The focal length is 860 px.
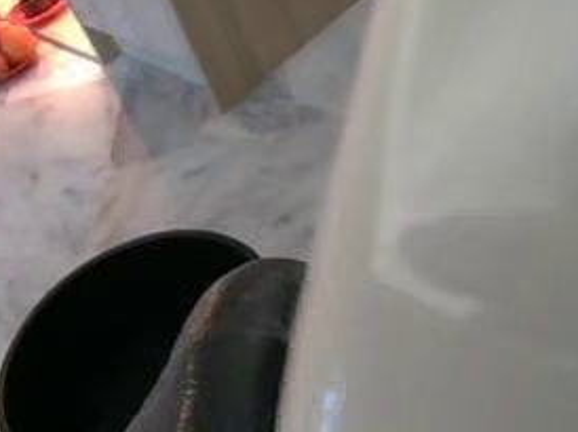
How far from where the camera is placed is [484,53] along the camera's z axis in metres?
0.06

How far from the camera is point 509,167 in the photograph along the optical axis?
0.200ft

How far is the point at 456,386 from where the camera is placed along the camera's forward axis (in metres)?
0.06

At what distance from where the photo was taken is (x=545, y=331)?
0.199ft

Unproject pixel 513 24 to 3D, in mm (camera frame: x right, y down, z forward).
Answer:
(15, -13, 60)

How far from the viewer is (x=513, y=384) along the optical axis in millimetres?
62

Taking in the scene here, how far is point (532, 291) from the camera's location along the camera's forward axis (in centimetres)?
6.0

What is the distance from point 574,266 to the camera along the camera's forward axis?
59 millimetres

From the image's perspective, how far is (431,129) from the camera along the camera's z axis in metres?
0.06

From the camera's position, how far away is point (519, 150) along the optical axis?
0.06 m

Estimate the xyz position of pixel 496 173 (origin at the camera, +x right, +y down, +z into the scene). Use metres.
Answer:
(0.015, -0.003, 0.061)
